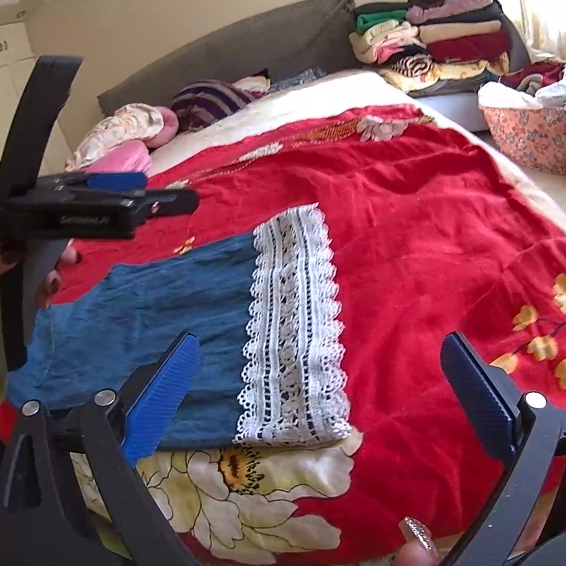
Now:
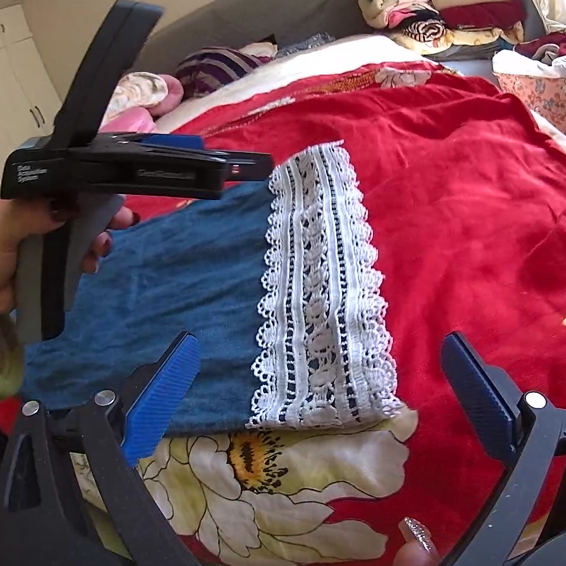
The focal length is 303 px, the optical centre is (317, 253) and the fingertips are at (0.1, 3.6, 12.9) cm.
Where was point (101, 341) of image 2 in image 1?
[109, 371]
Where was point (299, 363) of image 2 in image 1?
[274, 395]
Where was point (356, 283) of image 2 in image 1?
[319, 334]
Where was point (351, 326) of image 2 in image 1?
[312, 368]
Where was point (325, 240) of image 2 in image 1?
[297, 296]
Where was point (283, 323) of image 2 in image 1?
[262, 363]
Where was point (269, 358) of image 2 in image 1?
[251, 390]
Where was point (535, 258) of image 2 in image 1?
[477, 309]
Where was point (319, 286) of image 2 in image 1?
[291, 335]
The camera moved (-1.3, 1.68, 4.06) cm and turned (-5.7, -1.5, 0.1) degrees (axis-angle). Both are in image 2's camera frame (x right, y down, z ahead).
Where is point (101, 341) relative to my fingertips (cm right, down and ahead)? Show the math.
Same point in image 1: (109, 371)
Lens distortion: too large to triangulate
Depth by eye ≈ 19.0 cm
Right of the camera ≈ -17.3 cm
Down from the camera ≈ 7.1 cm
From the fingertips = (right, down, depth) − fingertips = (-17.3, 7.1, 19.0) − (0.1, 3.6, 12.9) = (-17.4, 3.5, 6.1) cm
Between the fingers? no
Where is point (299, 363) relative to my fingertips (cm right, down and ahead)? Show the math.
Same point in image 1: (274, 395)
Lens distortion: too large to triangulate
Depth by eye ≈ 13.5 cm
Right of the camera ≈ -0.8 cm
Down from the camera ≈ 5.1 cm
From the fingertips = (right, down, depth) − fingertips = (-0.8, 5.1, 13.5) − (0.1, 3.6, 12.9) = (-0.9, 1.5, 0.6) cm
Between the fingers? maybe
